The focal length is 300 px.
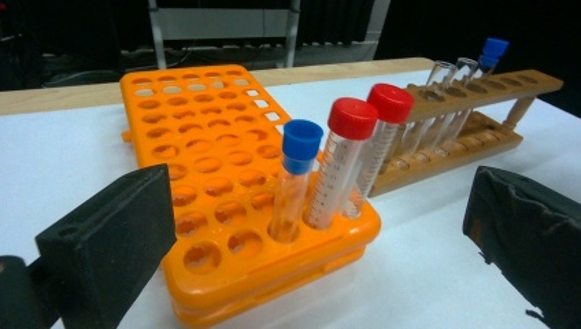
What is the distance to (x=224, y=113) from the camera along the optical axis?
0.822 feet

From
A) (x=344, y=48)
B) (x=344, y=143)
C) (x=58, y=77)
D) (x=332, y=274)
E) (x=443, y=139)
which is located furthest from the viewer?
(x=344, y=48)

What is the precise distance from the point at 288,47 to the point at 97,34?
97.7 centimetres

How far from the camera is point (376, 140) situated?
0.15 meters

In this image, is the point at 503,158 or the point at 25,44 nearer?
the point at 503,158

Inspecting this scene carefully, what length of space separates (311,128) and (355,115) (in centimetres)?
1.9

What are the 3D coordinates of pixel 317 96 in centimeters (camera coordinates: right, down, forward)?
(3.6, -9.2, 40.2)

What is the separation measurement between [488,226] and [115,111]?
345 mm

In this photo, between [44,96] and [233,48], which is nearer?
[44,96]

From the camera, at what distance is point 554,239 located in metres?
0.06

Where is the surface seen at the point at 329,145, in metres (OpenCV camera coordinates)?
(0.018, -0.009, 0.139)

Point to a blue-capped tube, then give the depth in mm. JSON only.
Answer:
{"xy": [298, 170], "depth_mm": 128}

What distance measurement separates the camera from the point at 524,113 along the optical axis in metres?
0.34

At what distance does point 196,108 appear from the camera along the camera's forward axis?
25.0cm

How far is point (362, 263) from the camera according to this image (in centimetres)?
21.2

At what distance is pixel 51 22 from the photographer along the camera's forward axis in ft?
4.78

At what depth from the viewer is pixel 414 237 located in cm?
23.6

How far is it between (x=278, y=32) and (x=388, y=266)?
1.76 m
